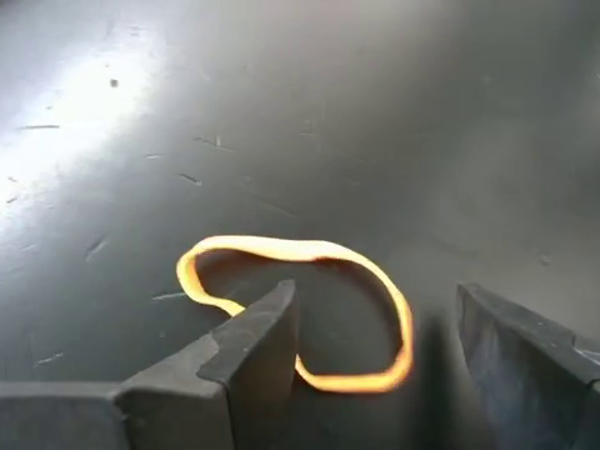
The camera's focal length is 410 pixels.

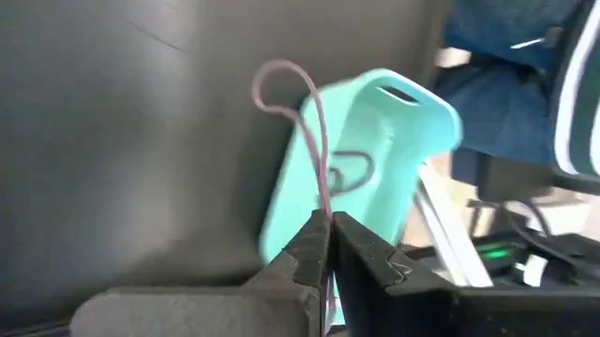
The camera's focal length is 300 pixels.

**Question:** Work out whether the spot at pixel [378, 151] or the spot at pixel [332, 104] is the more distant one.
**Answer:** I think the spot at pixel [378, 151].

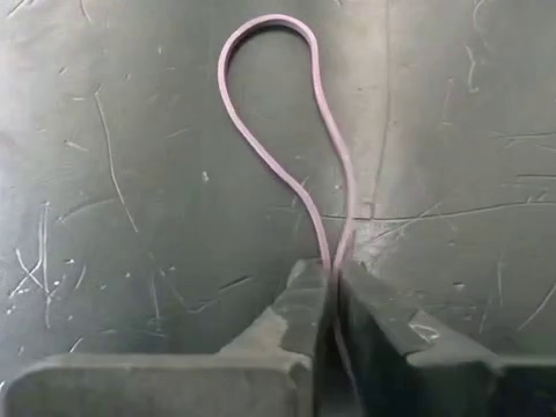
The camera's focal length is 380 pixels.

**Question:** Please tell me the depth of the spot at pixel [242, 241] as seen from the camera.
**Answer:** Depth: 8.9 cm.

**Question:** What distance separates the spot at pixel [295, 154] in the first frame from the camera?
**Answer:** Its depth is about 14.5 cm.

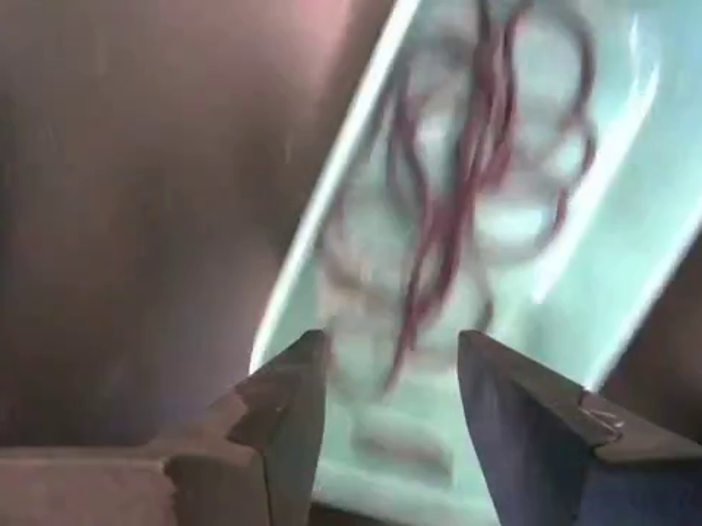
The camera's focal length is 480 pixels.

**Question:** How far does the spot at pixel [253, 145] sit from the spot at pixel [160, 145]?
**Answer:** Roughly 2.7 cm in a straight line.

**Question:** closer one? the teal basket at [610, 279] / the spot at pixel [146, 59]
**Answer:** The spot at pixel [146, 59].

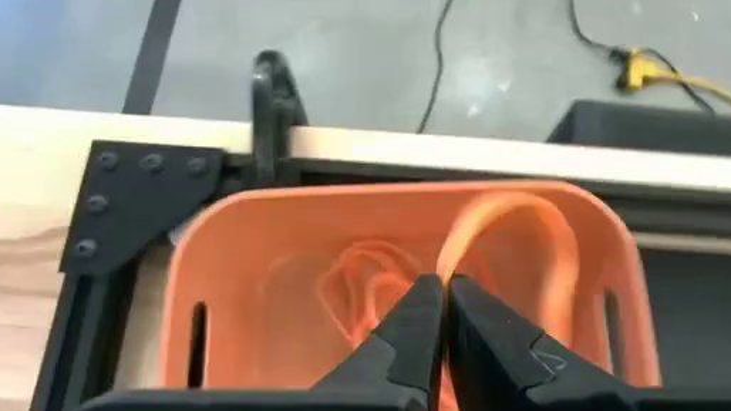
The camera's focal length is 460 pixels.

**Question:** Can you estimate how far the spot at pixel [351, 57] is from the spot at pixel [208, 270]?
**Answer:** About 109.6 cm.

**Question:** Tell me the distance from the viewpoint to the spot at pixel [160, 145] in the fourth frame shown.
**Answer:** About 13.8 cm.

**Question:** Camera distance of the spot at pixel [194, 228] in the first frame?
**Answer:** Estimated at 13.8 cm.

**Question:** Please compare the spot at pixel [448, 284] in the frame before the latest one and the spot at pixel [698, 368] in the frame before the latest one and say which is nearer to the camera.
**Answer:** I'd say the spot at pixel [448, 284] in the frame before the latest one.

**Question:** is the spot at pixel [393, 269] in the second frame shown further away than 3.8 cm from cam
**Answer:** Yes.

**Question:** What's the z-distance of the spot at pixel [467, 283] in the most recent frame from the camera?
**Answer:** Around 9.8 cm.

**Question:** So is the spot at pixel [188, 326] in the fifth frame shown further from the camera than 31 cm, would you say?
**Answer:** No.

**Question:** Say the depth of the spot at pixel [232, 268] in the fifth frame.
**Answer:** That's 18.6 cm.

